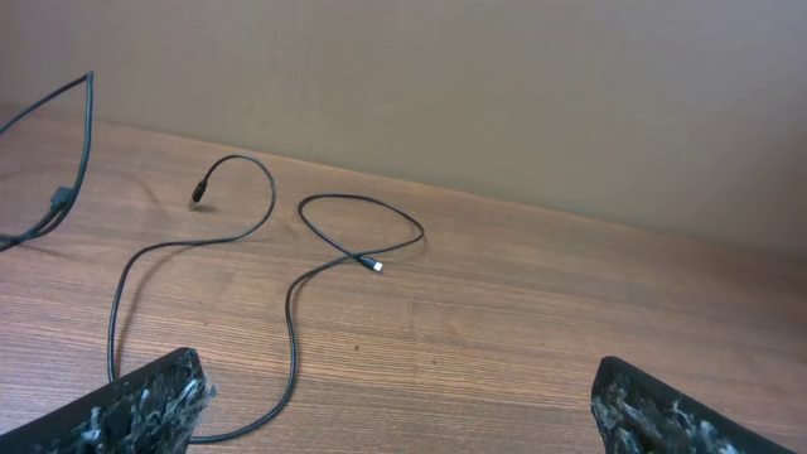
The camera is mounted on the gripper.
| the small plug @ <371, 264> distance (gripper tips) | 32.9 cm |
